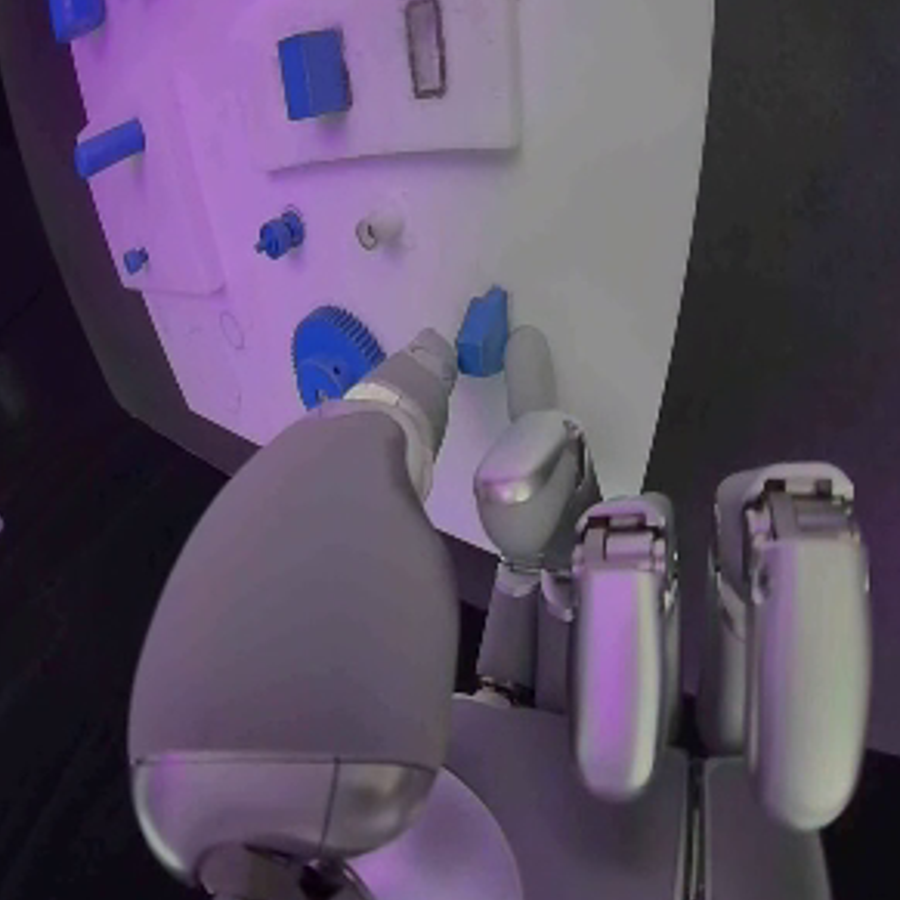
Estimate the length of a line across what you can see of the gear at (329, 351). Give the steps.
Actual span ≈ 4.2 cm
Edge pixels: (294, 379), (362, 325)
Span in pixels = sqrt((362 - 294)^2 + (379 - 325)^2) = 87 px
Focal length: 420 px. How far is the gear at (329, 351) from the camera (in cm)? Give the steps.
Distance from the camera = focal length * actual span / span in pixels = 420 * 4.2 / 87 = 20.3 cm
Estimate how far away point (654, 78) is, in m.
0.091
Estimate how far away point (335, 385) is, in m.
0.193
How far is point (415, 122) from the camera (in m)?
0.121
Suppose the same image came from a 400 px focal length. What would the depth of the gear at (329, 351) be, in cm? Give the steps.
Distance from the camera = focal length * actual span / span in pixels = 400 * 4.2 / 87 = 19.3 cm
